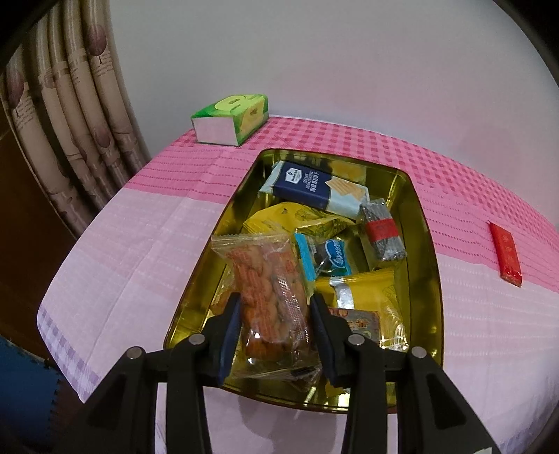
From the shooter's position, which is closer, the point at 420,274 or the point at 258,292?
the point at 258,292

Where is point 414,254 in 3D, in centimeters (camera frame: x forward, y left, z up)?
(16.8, -12.8, -1.3)

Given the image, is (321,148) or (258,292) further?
(321,148)

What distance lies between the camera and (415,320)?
0.449 feet

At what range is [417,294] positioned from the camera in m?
0.15

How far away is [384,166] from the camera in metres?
0.21

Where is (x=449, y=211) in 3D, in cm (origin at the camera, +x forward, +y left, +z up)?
(23.8, -25.6, 4.2)

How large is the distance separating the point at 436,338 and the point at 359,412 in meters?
0.11

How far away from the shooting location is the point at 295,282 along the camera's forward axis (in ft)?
0.40

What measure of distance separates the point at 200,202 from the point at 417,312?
0.26 metres

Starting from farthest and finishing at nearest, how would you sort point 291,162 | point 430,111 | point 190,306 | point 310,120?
point 310,120 → point 430,111 → point 291,162 → point 190,306

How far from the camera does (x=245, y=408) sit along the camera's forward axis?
0.12m

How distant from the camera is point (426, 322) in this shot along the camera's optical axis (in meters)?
0.12

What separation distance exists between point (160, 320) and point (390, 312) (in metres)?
0.20

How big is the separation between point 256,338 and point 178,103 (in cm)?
63.4

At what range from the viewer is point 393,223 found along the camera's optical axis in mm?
169

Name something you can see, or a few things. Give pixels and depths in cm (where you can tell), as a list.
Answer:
- open gold-lined tin (422, 265): 15.1 cm
- dark blue cracker pack (314, 188): 21.8 cm
- flat red packet (505, 254)
- blue-wrapped sweet (332, 255): 16.9 cm
- green tissue box (230, 118): 30.7 cm
- red band (380, 230)

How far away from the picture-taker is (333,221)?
0.655 feet
